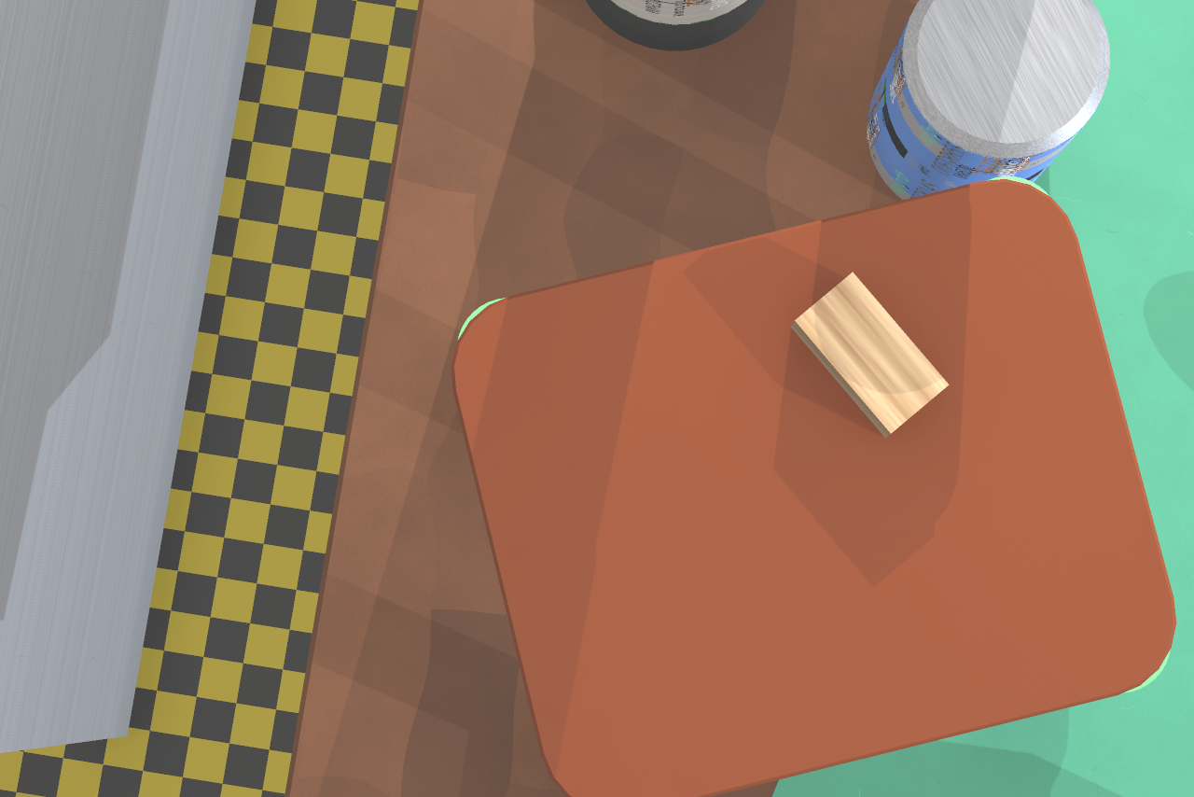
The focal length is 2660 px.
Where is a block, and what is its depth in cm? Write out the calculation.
Position in the image: (868, 355)
Endpoints: (821, 298), (917, 411)
Size in the image = sqrt((917 - 821)**2 + (411 - 298)**2) = 148 px
Actual size ~ 4.1 cm
Distance from the camera = focal length * actual size / size in the image = 2660 * 4.1 / 148 = 73.7 cm
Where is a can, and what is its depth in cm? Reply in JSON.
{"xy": [985, 90], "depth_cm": 84.1}
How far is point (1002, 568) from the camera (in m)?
0.741
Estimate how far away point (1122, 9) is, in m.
0.968
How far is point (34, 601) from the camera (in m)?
1.389
